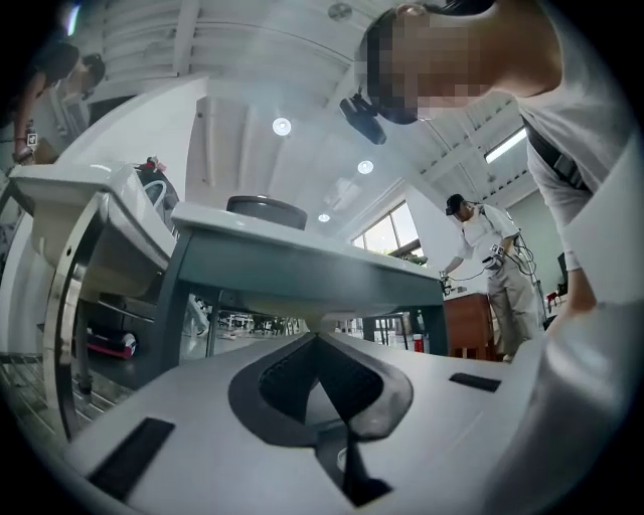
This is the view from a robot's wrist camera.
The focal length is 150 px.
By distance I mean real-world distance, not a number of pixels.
how far between the point at 287,177 and the point at 446,342
A rough figure will do. -> 6300 mm
How far is the point at 430,248 to the point at 297,174? A rough figure will do. -> 5164 mm
How far away does the point at 335,264 sit from the point where this was shot? A rough figure will do. -> 259 mm
Tell me the distance between the point at 335,264 and the point at 388,259. A rough figure will do. -> 139 mm
The point at 297,174 vs the point at 446,342: is the first one nearer the camera? -> nope
Camera distance of the point at 335,262? A rough figure will do. -> 260 mm
From the camera, how far is the point at 388,259? A rough figure will do. -> 317 mm
